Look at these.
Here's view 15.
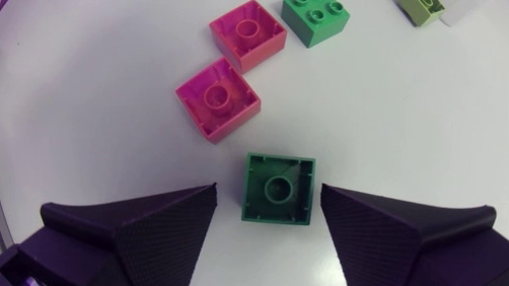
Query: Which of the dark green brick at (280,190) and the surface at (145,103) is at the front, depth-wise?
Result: The dark green brick at (280,190).
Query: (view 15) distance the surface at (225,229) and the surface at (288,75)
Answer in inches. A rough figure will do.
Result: About 4 inches.
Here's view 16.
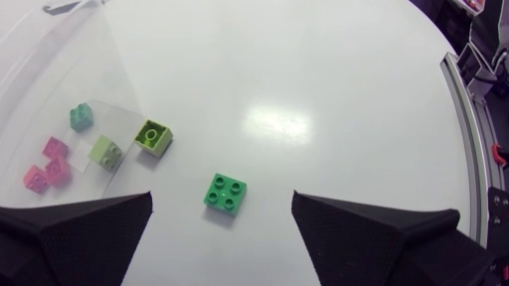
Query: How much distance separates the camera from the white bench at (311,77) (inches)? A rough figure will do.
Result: About 12 inches.
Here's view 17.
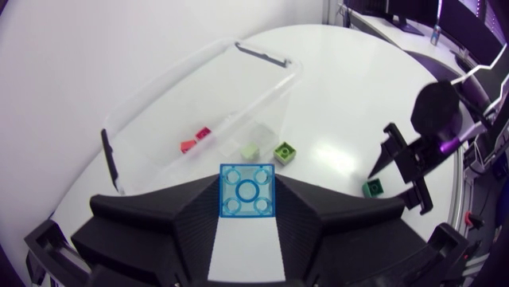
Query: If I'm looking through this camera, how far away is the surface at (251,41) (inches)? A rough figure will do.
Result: About 26 inches.
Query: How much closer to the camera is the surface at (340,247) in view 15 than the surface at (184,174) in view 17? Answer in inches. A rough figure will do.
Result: 3 inches.
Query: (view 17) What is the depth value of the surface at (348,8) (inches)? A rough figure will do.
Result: About 37 inches.
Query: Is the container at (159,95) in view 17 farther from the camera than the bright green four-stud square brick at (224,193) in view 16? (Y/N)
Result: Y.
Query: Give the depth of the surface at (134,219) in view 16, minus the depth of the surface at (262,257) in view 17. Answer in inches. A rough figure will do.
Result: -6 inches.
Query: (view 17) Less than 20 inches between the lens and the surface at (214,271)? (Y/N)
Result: Y.
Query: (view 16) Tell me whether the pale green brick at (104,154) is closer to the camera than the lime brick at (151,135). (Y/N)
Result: Y.
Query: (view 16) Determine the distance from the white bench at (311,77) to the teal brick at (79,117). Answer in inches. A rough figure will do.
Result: About 11 inches.
